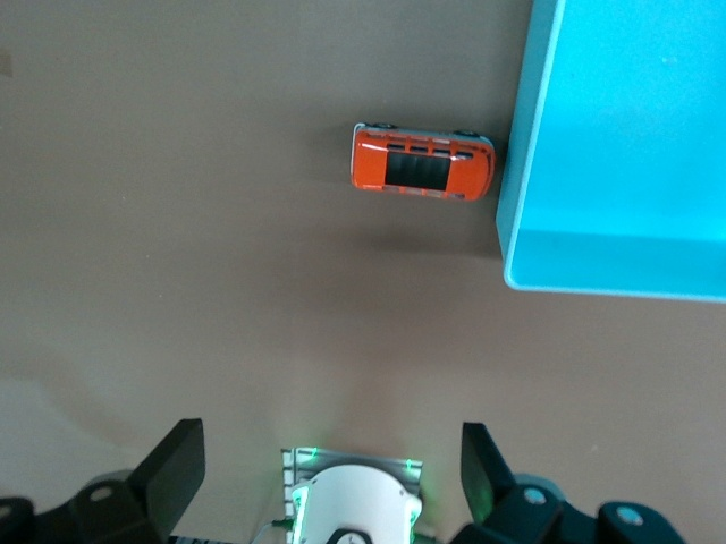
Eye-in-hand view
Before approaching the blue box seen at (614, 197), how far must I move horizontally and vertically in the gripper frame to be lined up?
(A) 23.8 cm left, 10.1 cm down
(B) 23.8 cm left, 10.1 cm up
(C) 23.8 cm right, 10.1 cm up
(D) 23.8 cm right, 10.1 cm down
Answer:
(C)
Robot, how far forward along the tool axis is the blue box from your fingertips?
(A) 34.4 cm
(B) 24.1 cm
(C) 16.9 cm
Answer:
(B)
